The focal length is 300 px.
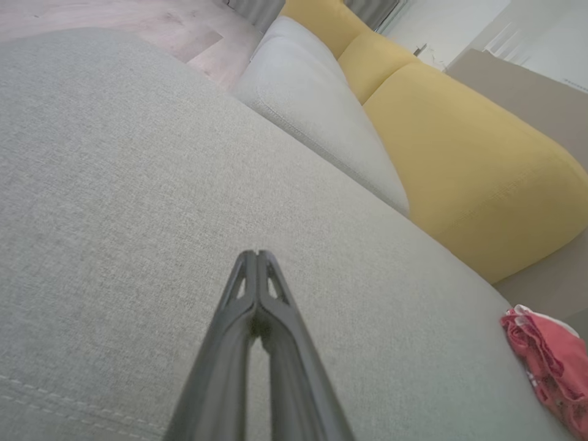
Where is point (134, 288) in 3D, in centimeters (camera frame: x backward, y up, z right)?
(-17.3, -4.2, -9.8)

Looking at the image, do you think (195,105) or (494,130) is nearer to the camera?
(195,105)

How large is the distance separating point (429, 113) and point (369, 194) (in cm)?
76.8

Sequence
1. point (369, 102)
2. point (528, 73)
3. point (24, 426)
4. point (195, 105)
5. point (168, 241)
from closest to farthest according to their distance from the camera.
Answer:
point (24, 426), point (168, 241), point (195, 105), point (528, 73), point (369, 102)

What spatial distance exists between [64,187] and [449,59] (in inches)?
84.96

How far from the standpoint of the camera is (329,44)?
256.2cm

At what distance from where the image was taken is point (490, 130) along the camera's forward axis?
87.5 cm

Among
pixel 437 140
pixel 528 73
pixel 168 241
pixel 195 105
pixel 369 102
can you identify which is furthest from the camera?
pixel 369 102

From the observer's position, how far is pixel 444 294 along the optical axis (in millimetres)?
449

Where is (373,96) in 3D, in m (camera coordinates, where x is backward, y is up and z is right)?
(-1.599, 0.647, 0.407)

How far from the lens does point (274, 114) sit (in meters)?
0.666

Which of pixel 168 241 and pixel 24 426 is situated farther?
pixel 168 241

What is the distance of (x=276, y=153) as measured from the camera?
395 mm

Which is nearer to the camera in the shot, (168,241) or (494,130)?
(168,241)

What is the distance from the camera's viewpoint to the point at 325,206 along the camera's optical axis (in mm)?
378

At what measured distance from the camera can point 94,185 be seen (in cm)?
19.0

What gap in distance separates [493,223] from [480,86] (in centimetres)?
104.6

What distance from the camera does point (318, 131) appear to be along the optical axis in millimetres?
725

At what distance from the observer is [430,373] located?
31.5cm

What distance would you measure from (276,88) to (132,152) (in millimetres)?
571

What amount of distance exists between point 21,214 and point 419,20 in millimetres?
3031

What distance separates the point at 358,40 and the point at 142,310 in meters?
2.749

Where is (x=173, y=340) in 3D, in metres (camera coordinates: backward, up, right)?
(-0.174, -0.073, -0.073)
